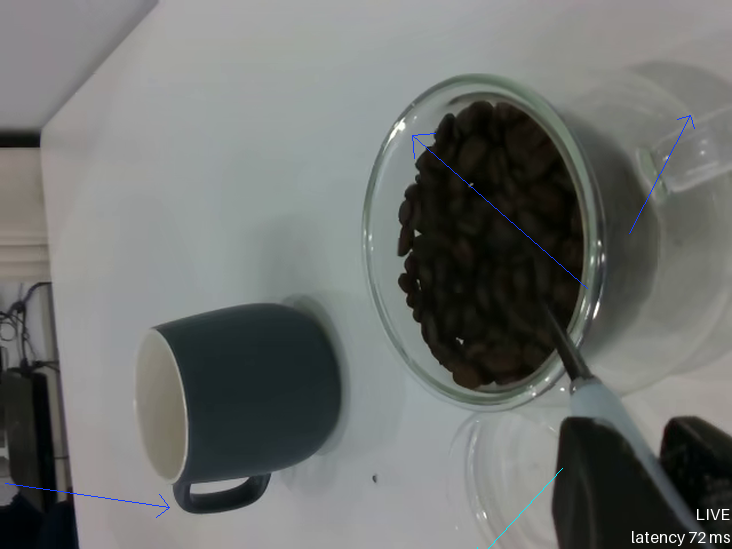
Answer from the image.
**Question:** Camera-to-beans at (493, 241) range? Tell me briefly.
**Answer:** 19.0 cm or so.

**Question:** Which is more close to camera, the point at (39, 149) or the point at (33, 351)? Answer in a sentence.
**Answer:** I'd say the point at (39, 149).

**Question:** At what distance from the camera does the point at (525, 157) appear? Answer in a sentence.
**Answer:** It's 17.6 cm away.

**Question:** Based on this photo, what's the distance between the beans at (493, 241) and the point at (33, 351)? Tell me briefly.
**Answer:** Just about 136.4 cm.

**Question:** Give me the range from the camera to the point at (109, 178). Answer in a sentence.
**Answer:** The depth is 66.7 cm.

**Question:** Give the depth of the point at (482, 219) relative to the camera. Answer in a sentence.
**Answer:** It's 19.2 cm away.

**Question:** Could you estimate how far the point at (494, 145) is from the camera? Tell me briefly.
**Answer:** 18.4 cm, roughly.

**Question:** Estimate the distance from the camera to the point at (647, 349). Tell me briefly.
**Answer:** Roughly 22.6 cm.

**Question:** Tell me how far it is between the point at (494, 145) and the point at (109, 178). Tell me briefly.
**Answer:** Estimated: 55.9 cm.

